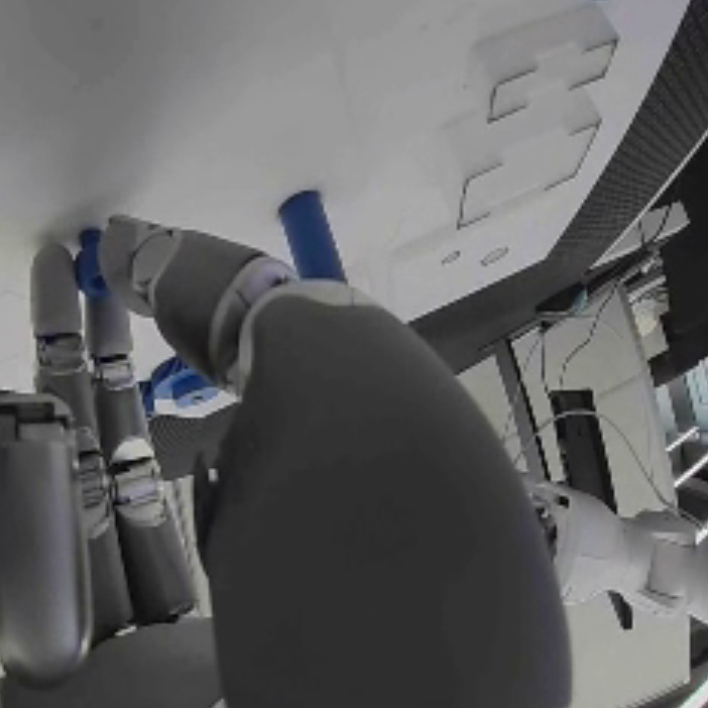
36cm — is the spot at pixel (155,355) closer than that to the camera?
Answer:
yes
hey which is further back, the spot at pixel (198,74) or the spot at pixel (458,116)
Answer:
It would be the spot at pixel (458,116).
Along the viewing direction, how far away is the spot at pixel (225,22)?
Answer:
8.8cm from the camera.
